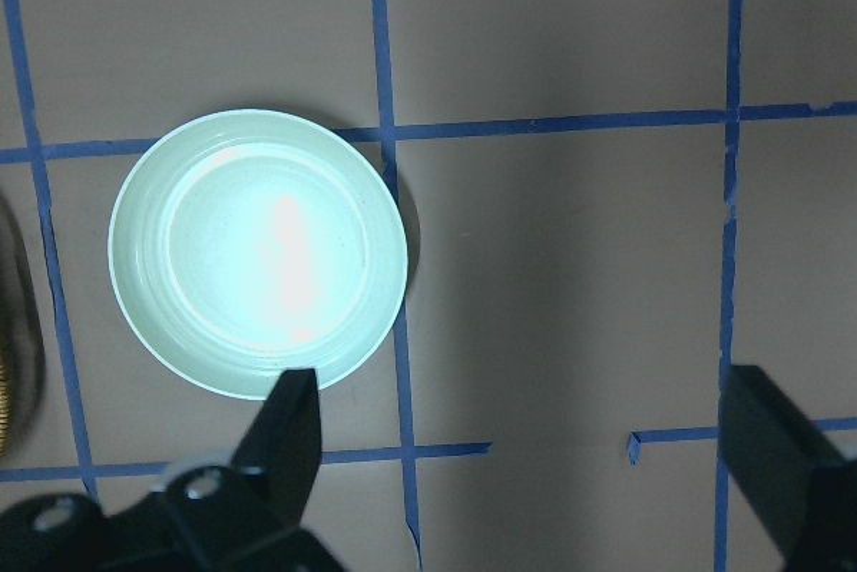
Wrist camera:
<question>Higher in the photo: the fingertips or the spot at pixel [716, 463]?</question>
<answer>the fingertips</answer>
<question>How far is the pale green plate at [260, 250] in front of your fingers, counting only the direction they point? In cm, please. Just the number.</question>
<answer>29.8</answer>
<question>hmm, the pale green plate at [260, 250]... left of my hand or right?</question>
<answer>left</answer>
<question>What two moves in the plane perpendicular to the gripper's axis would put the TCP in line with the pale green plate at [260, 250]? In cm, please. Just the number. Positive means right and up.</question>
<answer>-16.3, -4.2</answer>
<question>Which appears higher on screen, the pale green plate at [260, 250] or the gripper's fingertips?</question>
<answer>the pale green plate at [260, 250]</answer>
